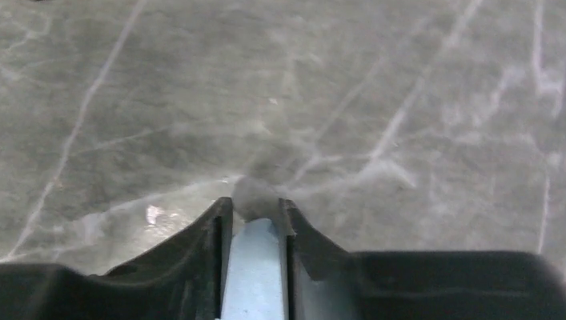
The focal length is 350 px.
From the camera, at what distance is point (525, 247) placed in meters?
0.151

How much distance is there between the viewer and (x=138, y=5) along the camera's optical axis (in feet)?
0.471

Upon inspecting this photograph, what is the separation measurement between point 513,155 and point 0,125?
0.228 m

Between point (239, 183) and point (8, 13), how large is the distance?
12.8 cm

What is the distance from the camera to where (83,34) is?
0.483 feet

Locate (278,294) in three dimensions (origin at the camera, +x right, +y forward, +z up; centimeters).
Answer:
(-0.2, 16.2, -6.3)

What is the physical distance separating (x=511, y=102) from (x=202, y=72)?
0.126 metres

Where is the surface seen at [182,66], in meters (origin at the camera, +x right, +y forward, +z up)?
(-0.043, 0.147, 0.040)

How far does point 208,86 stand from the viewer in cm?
14.8

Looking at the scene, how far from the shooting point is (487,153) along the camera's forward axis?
145mm

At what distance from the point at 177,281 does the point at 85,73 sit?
12.6 centimetres

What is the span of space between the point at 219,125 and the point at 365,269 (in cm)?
12.4

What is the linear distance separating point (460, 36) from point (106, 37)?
14.6 centimetres

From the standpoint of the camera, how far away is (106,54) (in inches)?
5.84

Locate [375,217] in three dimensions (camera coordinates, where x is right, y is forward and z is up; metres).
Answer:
(0.040, 0.153, -0.025)

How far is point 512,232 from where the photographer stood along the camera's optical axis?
0.492 feet

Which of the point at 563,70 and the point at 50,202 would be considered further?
the point at 50,202

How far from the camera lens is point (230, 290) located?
0.536 feet

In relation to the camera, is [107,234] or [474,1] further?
[107,234]

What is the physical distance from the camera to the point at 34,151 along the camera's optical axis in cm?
15.9

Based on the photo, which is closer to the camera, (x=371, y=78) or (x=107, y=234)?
(x=371, y=78)
